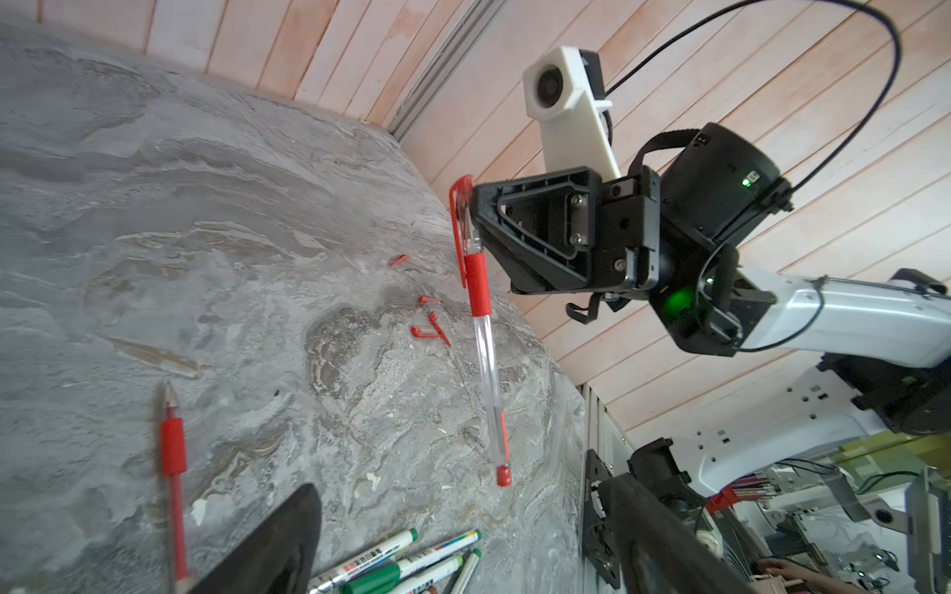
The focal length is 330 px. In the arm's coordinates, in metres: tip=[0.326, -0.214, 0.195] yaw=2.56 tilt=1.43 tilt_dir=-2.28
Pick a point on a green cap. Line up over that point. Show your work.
Green cap: pixel (384, 574)
Spot straight below the gripper: below the image
Gap right in the image: about 0.080 m
Gap up in the image: about 0.032 m
Image right, in the arm's axes = (cos(yaw), sin(yaw)) = (cos(2.56), sin(2.56)) = (-0.836, 0.549)
Image up, in the arm's axes = (-sin(yaw), cos(yaw)) = (-0.549, -0.836)
Move = gap right * image right + gap up * image up = 0.080 * (-0.836, 0.549) + 0.032 * (-0.549, -0.836) = (-0.084, 0.017) m
Goal = tip + move = (0.326, -0.214) + (-0.084, 0.017) = (0.242, -0.197) m
Distance to move = sqrt((-0.084)^2 + 0.017^2) = 0.086 m
Already lined up (within 0.02 m)? 0.086 >= 0.02, so no
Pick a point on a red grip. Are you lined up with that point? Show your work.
Red grip: pixel (173, 429)
Spot straight below the gripper: below the image
Gap right in the image: about -0.077 m
Gap up in the image: about 0.066 m
Image right, in the arm's axes = (cos(yaw), sin(yaw)) = (cos(2.56), sin(2.56)) = (-0.836, 0.549)
Image up, in the arm's axes = (-sin(yaw), cos(yaw)) = (-0.549, -0.836)
Move = gap right * image right + gap up * image up = -0.077 * (-0.836, 0.549) + 0.066 * (-0.549, -0.836) = (0.028, -0.097) m
Goal = tip + move = (0.326, -0.214) + (0.028, -0.097) = (0.354, -0.311) m
Distance to move = sqrt(0.028^2 + (-0.097)^2) = 0.101 m
Lined up (within 0.02 m)? 0.101 >= 0.02, so no
